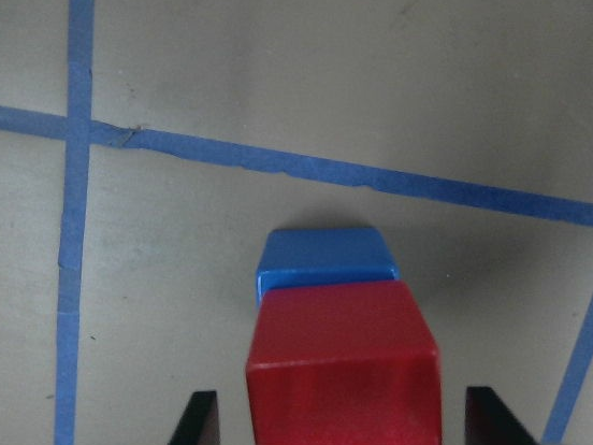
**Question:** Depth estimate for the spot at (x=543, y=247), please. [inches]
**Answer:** ~8.5 inches

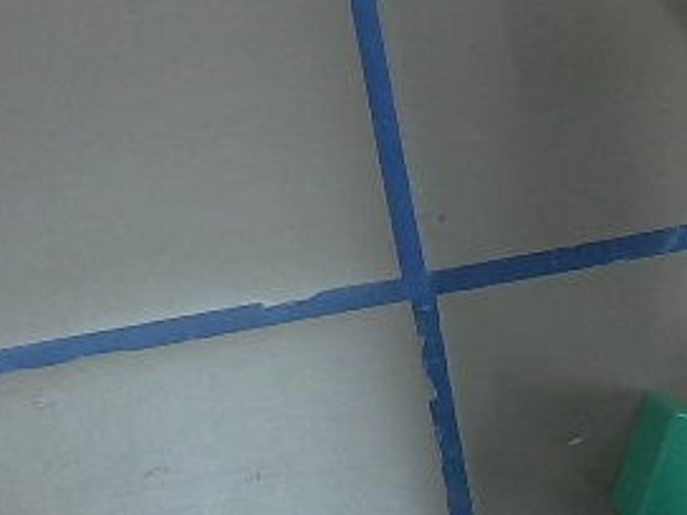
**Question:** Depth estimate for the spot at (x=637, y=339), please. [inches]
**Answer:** ~18.4 inches

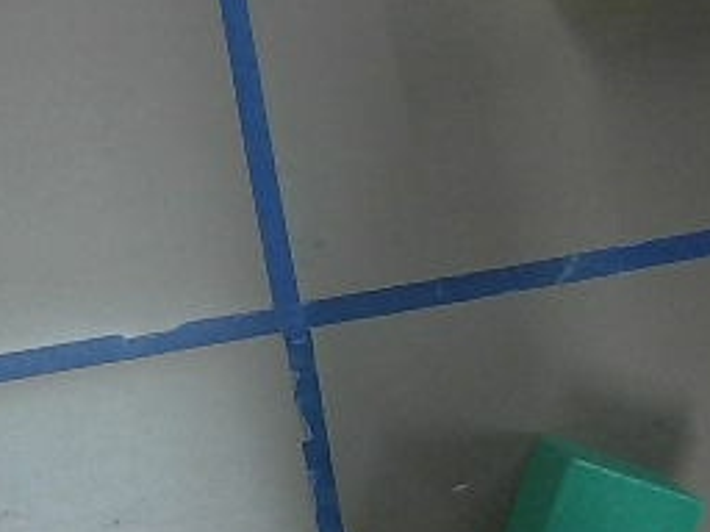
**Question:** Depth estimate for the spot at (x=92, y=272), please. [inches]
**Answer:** ~18.4 inches

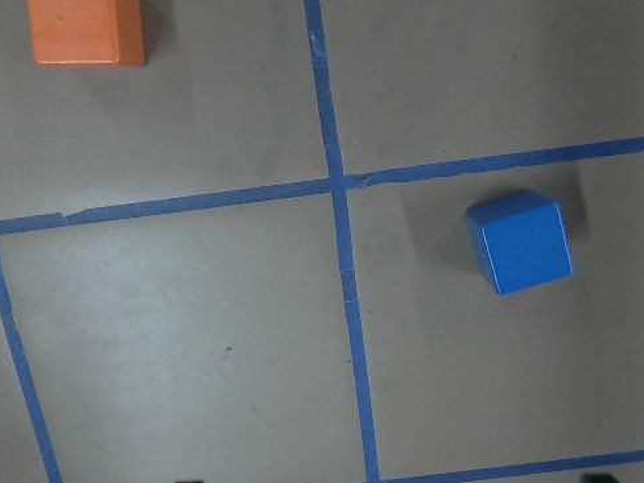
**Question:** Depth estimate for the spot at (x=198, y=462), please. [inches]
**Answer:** ~18.5 inches

